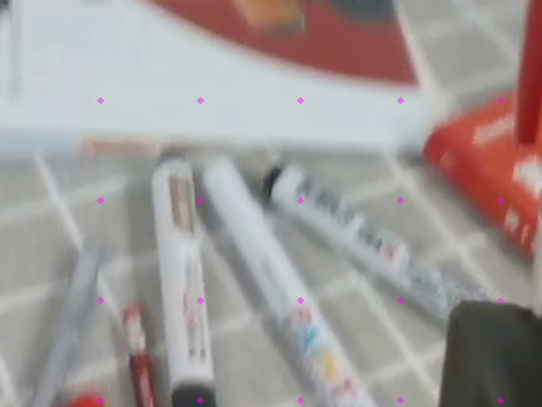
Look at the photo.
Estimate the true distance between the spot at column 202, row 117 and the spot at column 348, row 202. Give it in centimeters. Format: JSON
{"value_cm": 7.3}

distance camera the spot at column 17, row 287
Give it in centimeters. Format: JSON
{"value_cm": 43.2}

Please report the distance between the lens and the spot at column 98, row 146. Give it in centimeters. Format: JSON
{"value_cm": 48.5}

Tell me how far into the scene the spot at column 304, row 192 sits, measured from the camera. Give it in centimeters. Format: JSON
{"value_cm": 47.3}

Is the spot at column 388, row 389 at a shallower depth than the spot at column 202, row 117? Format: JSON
{"value": true}

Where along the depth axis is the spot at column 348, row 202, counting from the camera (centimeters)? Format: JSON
{"value_cm": 49.2}

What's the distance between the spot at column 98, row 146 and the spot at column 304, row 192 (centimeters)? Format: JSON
{"value_cm": 8.9}

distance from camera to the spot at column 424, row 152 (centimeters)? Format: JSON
{"value_cm": 51.5}

